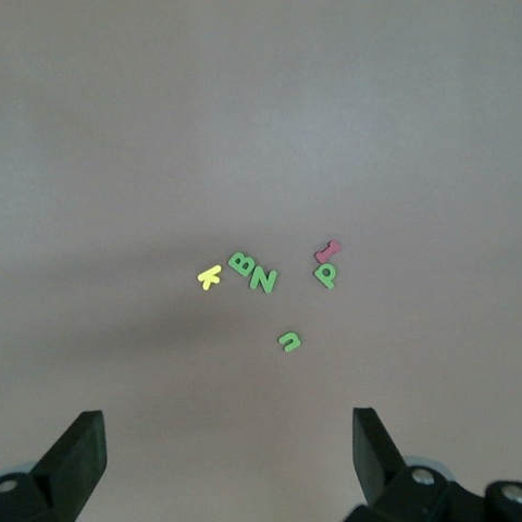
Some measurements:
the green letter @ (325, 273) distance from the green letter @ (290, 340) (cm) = 10.3
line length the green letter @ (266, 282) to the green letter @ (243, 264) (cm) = 3.9
